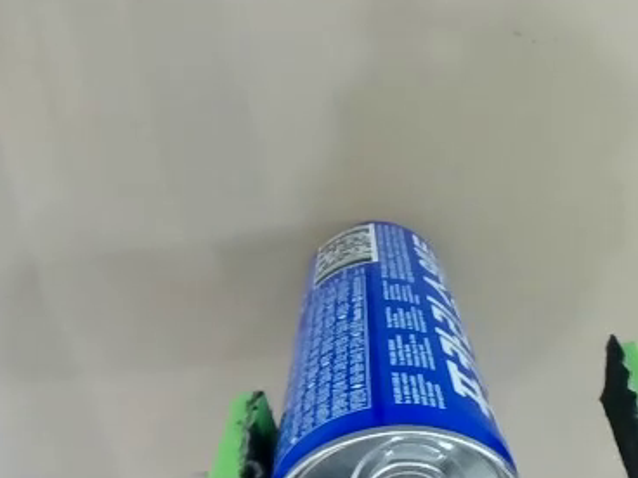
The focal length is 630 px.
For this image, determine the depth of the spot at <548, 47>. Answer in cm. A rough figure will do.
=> Maybe 21 centimeters.
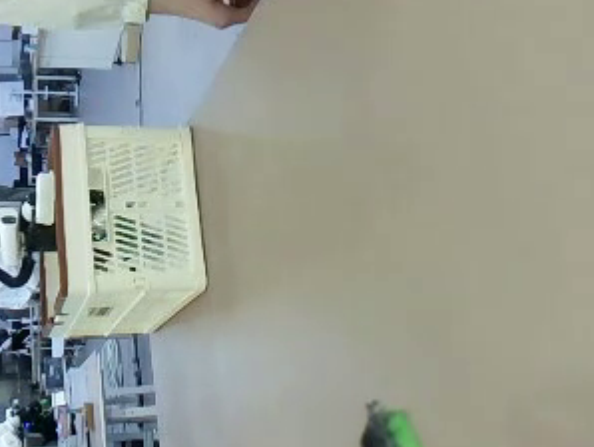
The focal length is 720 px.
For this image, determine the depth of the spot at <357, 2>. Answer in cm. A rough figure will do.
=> Maybe 61 centimeters.
